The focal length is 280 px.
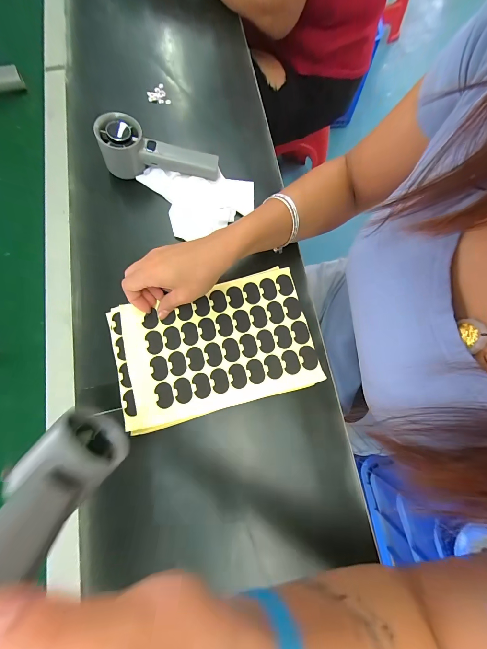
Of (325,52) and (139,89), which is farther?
(325,52)

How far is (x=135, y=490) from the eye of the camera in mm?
318

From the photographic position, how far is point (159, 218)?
0.39 m

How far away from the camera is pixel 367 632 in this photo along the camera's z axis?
188 mm

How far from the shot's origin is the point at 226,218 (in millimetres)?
389

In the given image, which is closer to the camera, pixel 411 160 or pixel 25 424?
pixel 411 160

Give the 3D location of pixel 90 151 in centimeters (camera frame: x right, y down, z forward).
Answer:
(-21.7, -24.6, 39.7)

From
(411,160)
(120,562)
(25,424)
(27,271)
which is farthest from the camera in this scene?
(27,271)

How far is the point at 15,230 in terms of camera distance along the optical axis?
387mm

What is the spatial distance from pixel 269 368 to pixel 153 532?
215mm

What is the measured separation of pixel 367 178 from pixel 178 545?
1.513 ft

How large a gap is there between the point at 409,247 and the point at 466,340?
0.07 m

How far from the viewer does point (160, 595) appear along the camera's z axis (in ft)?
0.41

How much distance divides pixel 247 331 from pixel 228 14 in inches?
22.27

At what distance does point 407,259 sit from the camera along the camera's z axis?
0.681ft

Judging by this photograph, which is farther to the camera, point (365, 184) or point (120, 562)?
point (365, 184)

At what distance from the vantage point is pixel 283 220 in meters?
0.33

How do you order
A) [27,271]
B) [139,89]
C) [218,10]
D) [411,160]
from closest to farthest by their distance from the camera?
[411,160] → [27,271] → [139,89] → [218,10]

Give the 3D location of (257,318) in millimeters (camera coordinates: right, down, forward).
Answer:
(18, -7, 351)

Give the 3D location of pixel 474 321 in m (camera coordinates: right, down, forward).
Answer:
(0.149, -0.002, 0.180)

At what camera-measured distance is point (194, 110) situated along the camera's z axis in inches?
18.85

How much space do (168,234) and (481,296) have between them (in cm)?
34.3

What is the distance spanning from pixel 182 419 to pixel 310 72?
778 mm
